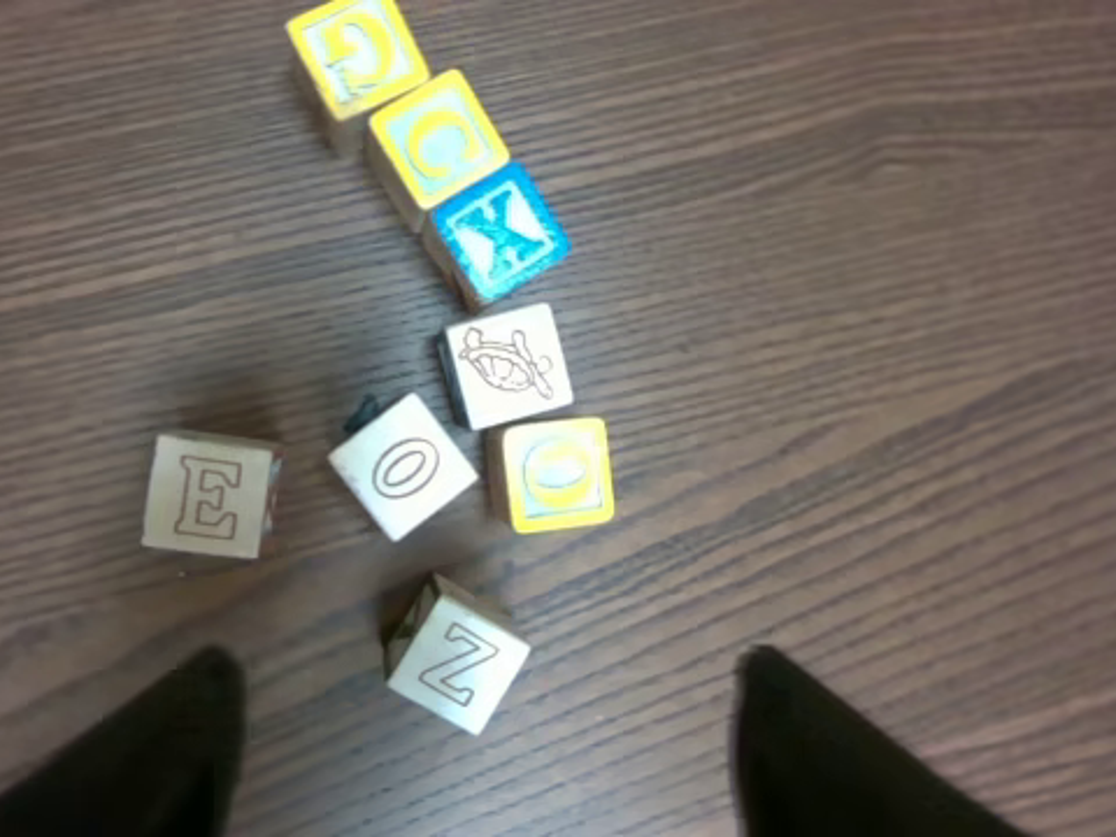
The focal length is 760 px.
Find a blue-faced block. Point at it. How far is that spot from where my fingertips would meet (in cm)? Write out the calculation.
Where the fingertips would meet: at (469, 687), depth ≈ 9.5 cm
Blue-faced block: at (491, 235), depth ≈ 20.6 cm
Ahead = object depth − fingertip depth = 20.6 − 9.5 = 11.1 cm
Right of the fingertips ≈ 0.5 cm
Down from the fingertips ≈ -8.4 cm
Total distance = √(ahead² + right² + down²) = √(11.1² + 0.5² + (-8.4)²) = 13.9 cm
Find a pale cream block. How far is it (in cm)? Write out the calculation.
Location: (212, 477)
Edge pixels: (149, 486), (273, 503)
Size in the image = √((273 − 149)² + (503 − 486)²) = 125 px
True size ≈ 3.2 cm
Distance from the camera = focal length × true size / size in the image = 760 × 3.2 / 125 = 19.5 cm
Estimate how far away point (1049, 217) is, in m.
0.267
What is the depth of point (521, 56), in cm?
23.8
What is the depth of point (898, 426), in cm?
25.9
